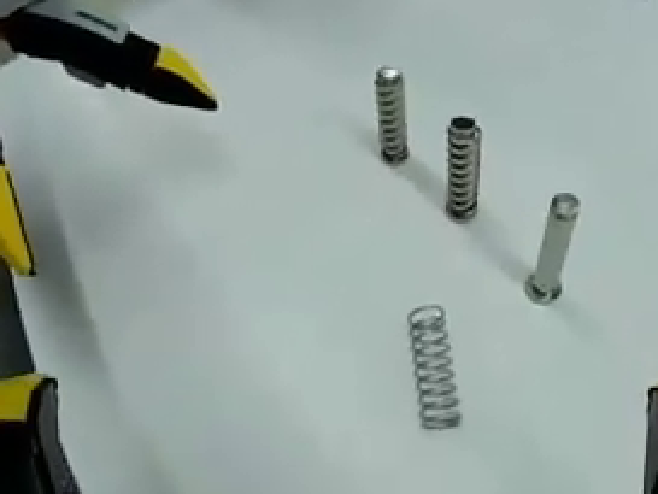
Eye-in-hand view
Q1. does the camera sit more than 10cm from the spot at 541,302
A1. Yes

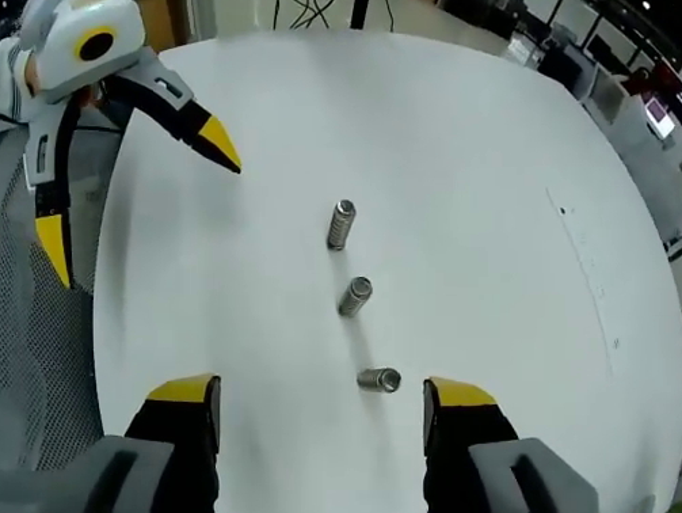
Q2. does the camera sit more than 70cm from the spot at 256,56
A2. No

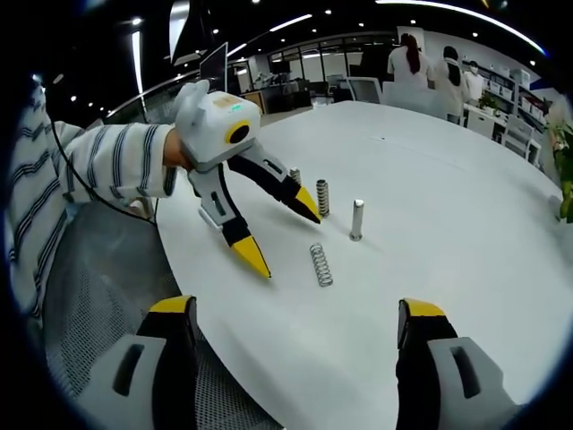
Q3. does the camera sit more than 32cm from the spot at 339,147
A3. Yes

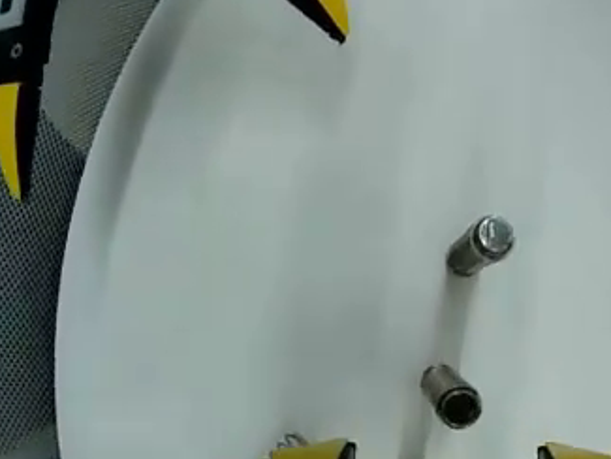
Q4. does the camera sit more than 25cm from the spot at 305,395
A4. No

